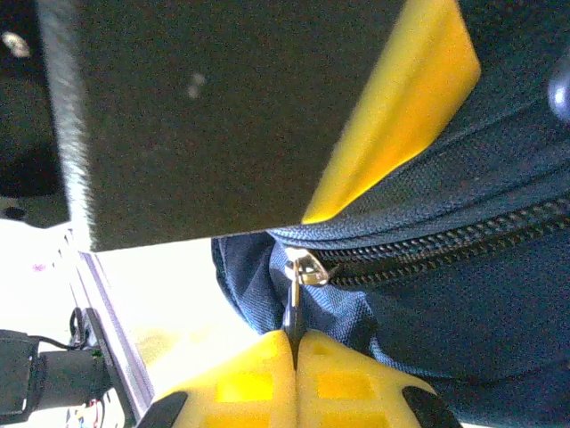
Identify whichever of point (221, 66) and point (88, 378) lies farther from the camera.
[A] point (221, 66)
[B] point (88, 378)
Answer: [B]
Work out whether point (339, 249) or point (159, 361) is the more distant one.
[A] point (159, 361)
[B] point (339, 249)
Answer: [A]
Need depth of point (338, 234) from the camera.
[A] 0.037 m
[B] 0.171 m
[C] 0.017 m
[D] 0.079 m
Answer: [D]
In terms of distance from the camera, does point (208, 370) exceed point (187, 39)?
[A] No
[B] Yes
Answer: [B]
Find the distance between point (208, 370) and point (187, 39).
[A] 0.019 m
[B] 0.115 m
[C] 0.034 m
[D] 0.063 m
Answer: [D]
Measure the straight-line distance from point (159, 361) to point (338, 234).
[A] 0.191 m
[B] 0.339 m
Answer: [B]
